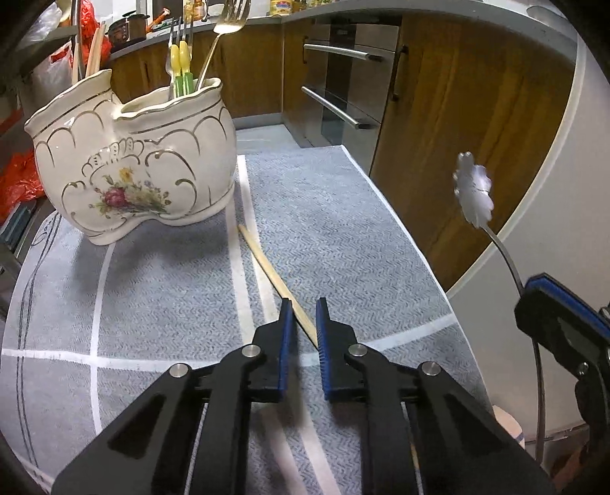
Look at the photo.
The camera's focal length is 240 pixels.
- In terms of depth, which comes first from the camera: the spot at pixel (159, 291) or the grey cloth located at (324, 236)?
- The spot at pixel (159, 291) is in front.
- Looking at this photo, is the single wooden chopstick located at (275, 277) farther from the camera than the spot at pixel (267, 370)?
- yep
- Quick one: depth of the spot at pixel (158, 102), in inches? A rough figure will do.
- The spot at pixel (158, 102) sits about 5in away.
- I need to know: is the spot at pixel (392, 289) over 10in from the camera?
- nope
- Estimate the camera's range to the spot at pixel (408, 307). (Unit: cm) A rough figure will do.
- The camera is 13cm from the spot at pixel (408, 307).
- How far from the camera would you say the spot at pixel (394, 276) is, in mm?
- Looks like 148mm.
